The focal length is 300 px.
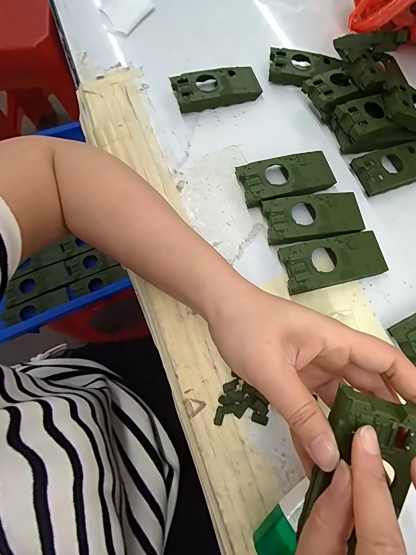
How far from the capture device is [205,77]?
344 mm

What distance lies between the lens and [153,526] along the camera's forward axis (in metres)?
0.33

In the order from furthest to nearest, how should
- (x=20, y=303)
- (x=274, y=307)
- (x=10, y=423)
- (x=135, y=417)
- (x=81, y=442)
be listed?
1. (x=20, y=303)
2. (x=135, y=417)
3. (x=81, y=442)
4. (x=10, y=423)
5. (x=274, y=307)

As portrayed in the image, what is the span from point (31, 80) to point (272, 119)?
80.2 cm

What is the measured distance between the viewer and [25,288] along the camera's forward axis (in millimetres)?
597

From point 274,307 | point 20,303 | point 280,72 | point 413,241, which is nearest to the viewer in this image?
point 274,307

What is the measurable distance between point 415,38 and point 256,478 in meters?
0.52

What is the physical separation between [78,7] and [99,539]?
0.59 meters

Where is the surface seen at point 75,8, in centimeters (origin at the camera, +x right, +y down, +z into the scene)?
(-18.2, -38.0, 40.9)

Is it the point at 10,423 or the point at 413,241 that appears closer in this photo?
the point at 10,423

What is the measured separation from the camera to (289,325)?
0.17 m

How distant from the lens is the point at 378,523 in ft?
0.41

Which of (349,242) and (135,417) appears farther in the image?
(135,417)

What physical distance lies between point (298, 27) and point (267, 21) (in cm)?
7.8

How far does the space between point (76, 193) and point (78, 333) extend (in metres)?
0.53

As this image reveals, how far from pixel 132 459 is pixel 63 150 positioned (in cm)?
31.3

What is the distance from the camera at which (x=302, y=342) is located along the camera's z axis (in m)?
0.17

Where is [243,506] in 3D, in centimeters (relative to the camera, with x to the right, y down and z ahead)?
(3.2, 17.5, 25.6)

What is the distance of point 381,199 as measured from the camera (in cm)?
29.8

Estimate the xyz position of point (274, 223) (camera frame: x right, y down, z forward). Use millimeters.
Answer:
(69, -56, 285)

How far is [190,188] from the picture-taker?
325 mm

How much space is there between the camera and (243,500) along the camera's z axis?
0.26m

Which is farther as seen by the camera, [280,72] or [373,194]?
[280,72]
